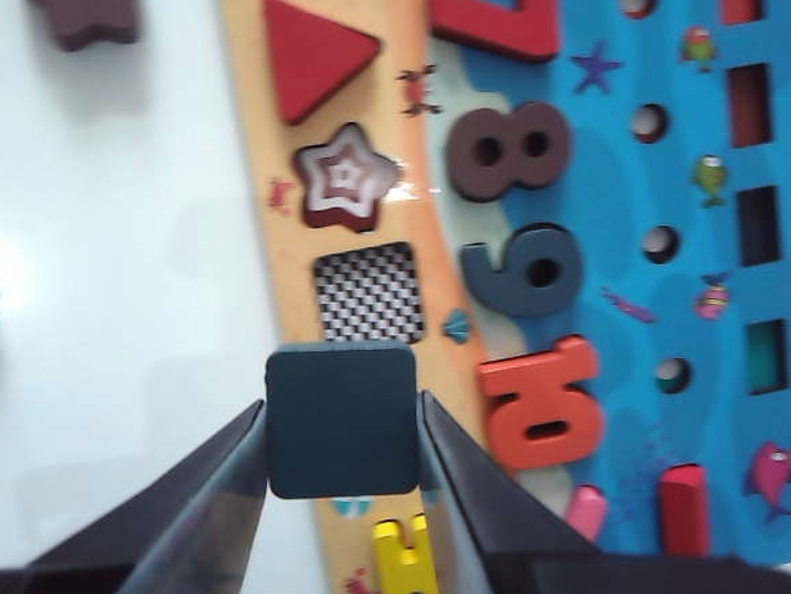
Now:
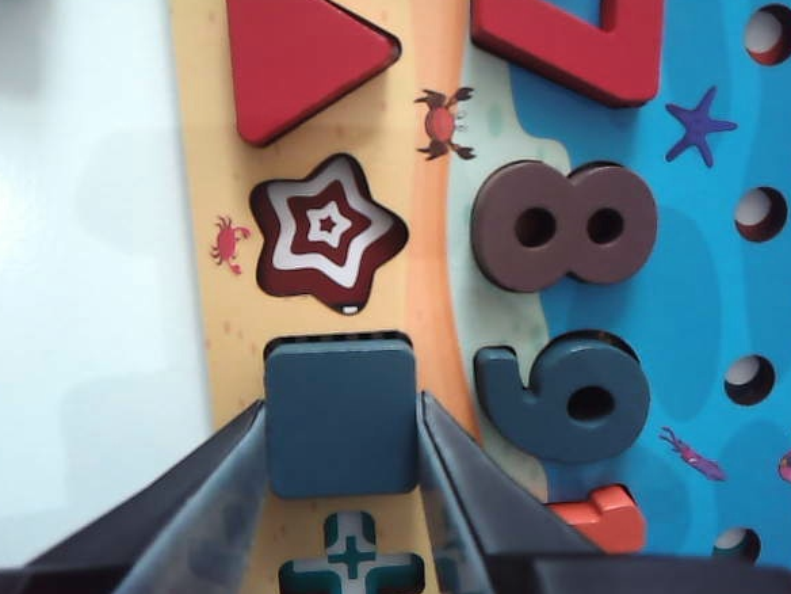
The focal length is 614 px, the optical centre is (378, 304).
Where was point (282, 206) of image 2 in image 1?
[313, 165]
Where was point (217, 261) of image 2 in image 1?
[272, 208]
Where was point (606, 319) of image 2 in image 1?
[547, 212]
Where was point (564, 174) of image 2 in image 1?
[504, 114]
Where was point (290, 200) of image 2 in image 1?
[318, 160]
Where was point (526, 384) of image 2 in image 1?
[498, 268]
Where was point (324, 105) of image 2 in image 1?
[334, 89]
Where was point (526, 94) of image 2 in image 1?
[473, 63]
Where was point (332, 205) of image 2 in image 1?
[347, 160]
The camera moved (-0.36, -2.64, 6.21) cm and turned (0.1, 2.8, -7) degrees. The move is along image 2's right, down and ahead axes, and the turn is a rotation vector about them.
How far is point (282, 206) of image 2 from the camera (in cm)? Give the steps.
In image 1: (313, 165)
Lens distortion: small
With the camera's turn undone = (313, 165) rotated by (-0.1, -2.8, 7) degrees = (300, 157)
Shift in y = 157 - 206 = -49 px
Pixels from centre = 157 - 304 = -147 px
Depth = (focal length × move down - pixels from centre × move ahead) / shift = (614 × (-2.64) - (-147) × 6.21) / (-49) = (-1620.96 - (-912.87)) / (-49) = -708.09 / (-49) = 14.5 cm
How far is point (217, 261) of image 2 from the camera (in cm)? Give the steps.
In image 1: (272, 208)
Lens distortion: small
With the camera's turn undone = (272, 208) rotated by (-0.1, -2.8, 7) degrees = (254, 194)
Shift in y = 194 - 261 = -67 px
Pixels from centre = 194 - 304 = -110 px
Depth = (focal length × move down - pixels from centre × move ahead) / shift = (614 × (-2.64) - (-110) × 6.21) / (-67) = (-1620.96 - (-683.1)) / (-67) = -937.86 / (-67) = 14.0 cm
